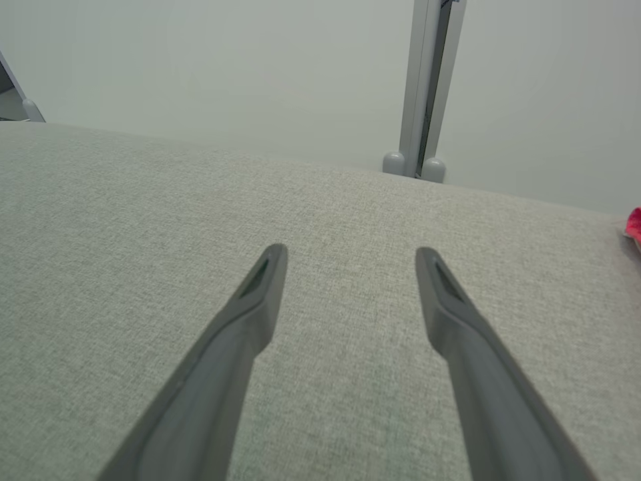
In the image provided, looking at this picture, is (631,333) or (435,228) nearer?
(631,333)

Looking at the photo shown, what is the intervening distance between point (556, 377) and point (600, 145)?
1.459 ft

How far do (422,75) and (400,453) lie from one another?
1.592 ft

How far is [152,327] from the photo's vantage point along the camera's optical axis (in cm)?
17.0

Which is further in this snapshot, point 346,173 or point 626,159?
point 626,159

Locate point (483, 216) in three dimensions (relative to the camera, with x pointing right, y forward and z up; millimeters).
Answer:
(124, 236, 19)

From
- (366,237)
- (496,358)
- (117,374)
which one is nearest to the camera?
(496,358)

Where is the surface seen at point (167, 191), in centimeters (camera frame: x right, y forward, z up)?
(-12.1, 27.0, 3.9)

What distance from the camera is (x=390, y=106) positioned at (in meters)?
0.505

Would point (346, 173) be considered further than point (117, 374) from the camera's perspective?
Yes

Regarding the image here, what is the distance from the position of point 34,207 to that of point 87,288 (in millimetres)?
122

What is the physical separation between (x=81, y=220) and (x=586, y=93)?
0.565m

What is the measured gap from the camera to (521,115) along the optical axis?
43.3 cm

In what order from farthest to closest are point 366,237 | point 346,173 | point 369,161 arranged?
point 369,161 → point 346,173 → point 366,237

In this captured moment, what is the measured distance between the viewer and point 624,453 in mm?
111

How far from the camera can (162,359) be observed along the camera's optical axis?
0.157m

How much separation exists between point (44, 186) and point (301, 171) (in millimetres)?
214

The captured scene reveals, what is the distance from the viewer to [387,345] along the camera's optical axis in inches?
6.04

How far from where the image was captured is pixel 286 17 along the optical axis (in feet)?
1.589

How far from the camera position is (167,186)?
0.912 ft

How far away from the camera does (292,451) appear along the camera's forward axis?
12.4cm

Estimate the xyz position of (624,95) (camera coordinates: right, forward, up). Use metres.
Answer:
(0.389, 0.365, 0.187)

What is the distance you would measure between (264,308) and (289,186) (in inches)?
8.04
